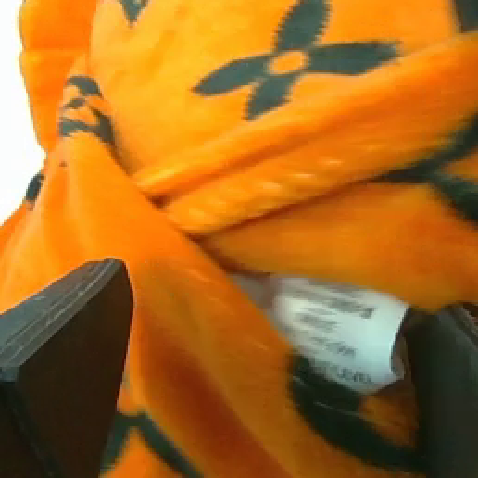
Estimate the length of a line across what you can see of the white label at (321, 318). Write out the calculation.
Real size ~ 1.4 cm
Edges: (314, 366), (327, 284)
Size in pixels = sqrt((327 - 314)**2 + (366 - 284)**2) = 83 px
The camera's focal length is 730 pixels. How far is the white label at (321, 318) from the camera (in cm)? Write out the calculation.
Distance from the camera = focal length * real size / size in pixels = 730 * 1.4 / 83 = 12.3 cm
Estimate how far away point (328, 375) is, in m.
0.123
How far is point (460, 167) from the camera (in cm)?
11.4
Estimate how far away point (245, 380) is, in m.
0.123
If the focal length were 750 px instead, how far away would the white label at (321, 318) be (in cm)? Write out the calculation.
Distance from the camera = focal length * real size / size in pixels = 750 * 1.4 / 83 = 12.7 cm
